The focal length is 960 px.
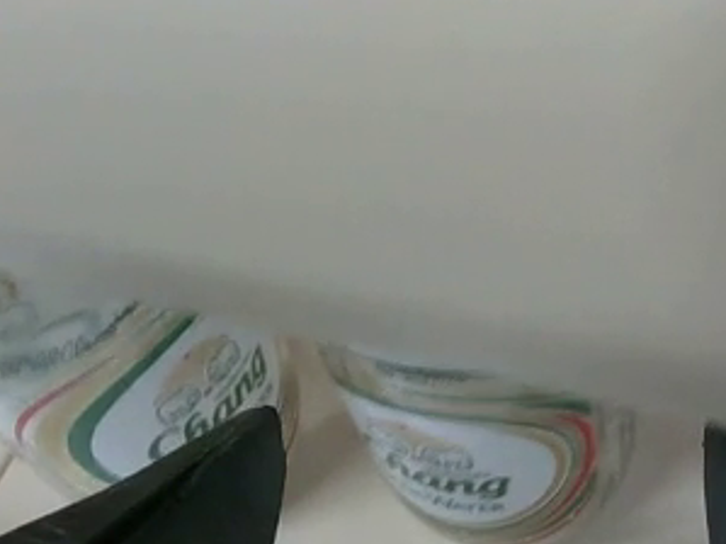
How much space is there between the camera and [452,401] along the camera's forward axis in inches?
6.50

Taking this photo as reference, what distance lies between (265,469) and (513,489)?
0.067m

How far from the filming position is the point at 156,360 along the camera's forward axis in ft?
0.639

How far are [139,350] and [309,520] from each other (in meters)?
0.075

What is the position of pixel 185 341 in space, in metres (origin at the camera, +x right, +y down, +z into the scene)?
(-0.034, 0.014, 0.197)

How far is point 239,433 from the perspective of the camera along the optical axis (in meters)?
0.136

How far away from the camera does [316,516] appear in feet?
0.793

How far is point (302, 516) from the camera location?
24.3cm

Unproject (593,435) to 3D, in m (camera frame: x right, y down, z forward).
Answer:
(0.046, 0.033, 0.187)

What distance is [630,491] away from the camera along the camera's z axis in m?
0.224

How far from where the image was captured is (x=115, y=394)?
0.639ft

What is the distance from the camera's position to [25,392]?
0.187m

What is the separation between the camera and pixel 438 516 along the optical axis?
20.9 centimetres

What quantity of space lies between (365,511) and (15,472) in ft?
0.324

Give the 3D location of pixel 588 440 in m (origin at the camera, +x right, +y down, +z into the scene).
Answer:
(0.045, 0.034, 0.188)
